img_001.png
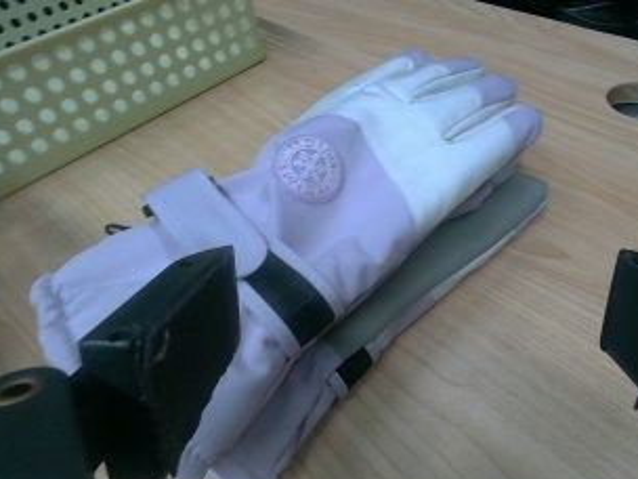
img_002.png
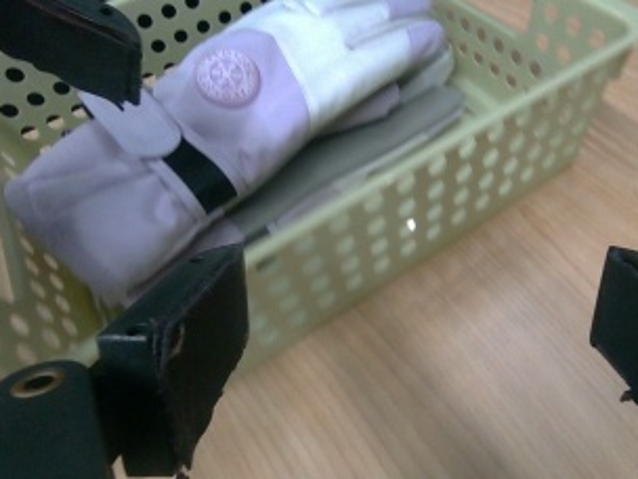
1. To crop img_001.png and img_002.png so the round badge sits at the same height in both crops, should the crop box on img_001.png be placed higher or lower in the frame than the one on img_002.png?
Lower
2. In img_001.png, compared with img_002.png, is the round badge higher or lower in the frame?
Lower
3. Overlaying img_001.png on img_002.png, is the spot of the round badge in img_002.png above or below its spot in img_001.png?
Above
